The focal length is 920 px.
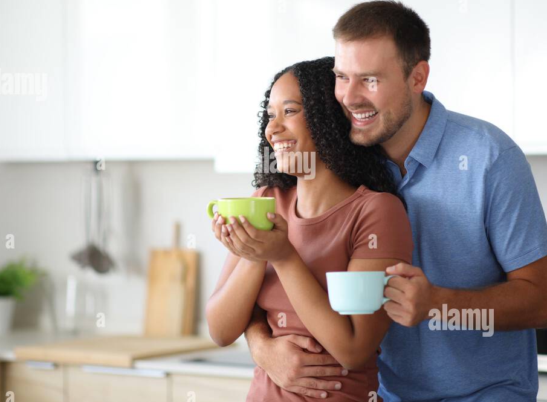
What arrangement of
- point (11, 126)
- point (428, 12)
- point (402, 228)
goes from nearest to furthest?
1. point (402, 228)
2. point (428, 12)
3. point (11, 126)

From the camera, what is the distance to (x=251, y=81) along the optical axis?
9.85ft

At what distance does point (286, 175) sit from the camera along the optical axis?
1451 millimetres

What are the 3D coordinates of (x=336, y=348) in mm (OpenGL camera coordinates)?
(85, -196, -1223)

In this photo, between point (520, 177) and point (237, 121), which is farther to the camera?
point (237, 121)

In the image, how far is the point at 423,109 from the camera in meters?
1.50

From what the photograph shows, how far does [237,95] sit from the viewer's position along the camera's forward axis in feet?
9.95

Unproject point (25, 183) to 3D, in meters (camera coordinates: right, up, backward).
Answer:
(-1.07, 0.08, -3.95)

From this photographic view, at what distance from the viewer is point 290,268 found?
48.6 inches

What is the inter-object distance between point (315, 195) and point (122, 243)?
243 centimetres

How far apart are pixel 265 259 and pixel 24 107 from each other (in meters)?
2.42

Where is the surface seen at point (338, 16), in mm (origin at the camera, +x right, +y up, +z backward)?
(203, 575, -2846)

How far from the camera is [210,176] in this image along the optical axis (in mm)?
3533

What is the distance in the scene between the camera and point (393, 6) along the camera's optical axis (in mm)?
1418

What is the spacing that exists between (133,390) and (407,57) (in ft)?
6.33

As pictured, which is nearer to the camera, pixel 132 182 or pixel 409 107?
pixel 409 107

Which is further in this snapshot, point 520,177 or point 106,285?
point 106,285

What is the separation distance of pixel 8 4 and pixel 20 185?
0.84 meters

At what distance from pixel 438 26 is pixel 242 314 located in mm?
1649

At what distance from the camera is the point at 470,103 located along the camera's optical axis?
2693mm

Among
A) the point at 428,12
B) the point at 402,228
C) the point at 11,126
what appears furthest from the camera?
the point at 11,126

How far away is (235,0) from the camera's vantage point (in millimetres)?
3032

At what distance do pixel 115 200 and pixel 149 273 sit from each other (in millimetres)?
349
